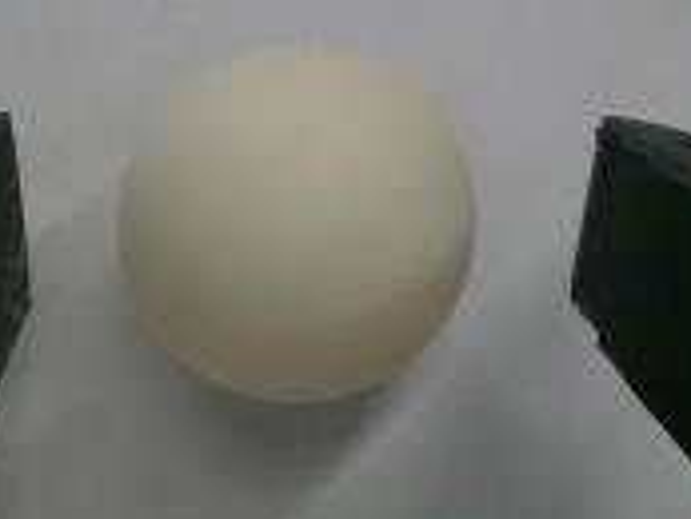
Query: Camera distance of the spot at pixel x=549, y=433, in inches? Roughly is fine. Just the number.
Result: 5
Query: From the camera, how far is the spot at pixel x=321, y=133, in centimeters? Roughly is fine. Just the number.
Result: 8
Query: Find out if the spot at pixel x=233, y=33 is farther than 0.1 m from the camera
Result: yes
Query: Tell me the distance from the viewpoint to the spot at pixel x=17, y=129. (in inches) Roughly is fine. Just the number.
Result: 5
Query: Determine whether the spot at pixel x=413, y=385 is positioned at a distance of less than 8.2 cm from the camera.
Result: no
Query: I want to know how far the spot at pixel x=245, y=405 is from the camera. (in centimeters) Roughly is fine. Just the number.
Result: 11
